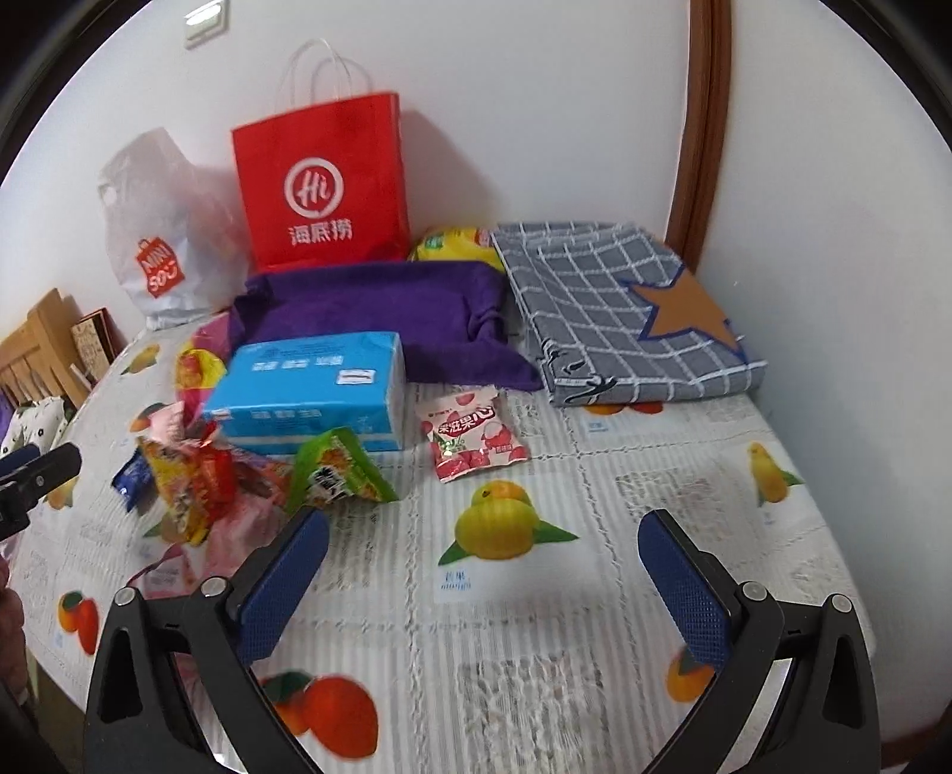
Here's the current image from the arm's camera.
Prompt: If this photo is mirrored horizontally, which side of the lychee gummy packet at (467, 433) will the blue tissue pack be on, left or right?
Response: Right.

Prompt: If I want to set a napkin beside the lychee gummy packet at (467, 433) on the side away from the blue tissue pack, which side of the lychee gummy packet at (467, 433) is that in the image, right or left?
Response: Right.

